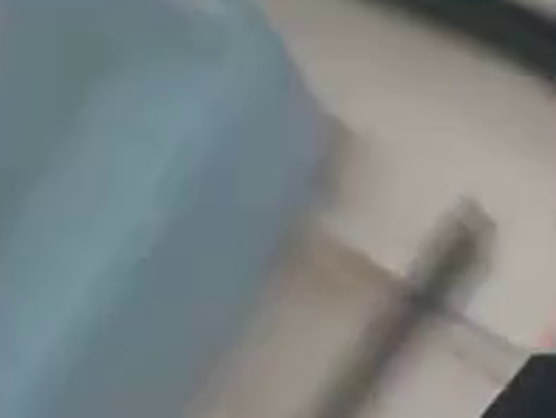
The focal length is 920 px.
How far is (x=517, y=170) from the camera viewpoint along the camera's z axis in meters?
0.332

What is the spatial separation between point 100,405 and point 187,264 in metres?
0.053

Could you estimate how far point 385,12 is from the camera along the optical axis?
0.389 meters

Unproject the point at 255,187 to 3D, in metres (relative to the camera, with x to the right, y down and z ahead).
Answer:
(-0.006, -0.007, 0.335)

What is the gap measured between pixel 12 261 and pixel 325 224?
0.144m

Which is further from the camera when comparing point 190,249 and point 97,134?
point 97,134

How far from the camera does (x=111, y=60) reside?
0.439 m

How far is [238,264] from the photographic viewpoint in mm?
346

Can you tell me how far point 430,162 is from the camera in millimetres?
351

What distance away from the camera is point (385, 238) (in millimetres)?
347

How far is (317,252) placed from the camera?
359mm

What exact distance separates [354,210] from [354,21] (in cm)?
8.8

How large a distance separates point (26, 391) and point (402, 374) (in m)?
0.119

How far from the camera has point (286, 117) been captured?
1.090 feet

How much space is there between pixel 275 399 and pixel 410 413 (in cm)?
5.3

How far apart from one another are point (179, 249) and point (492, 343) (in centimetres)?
10.9

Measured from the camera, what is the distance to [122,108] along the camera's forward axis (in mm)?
433

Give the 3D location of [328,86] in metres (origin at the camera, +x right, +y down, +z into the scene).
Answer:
(0.022, -0.051, 0.387)

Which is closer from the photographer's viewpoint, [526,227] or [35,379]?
[35,379]

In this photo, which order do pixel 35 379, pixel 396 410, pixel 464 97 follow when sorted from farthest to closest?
pixel 464 97
pixel 396 410
pixel 35 379

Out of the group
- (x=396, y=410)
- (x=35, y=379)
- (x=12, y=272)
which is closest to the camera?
(x=35, y=379)

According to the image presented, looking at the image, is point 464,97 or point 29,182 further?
point 29,182

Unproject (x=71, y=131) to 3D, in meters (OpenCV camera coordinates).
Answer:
(-0.086, -0.034, 0.436)
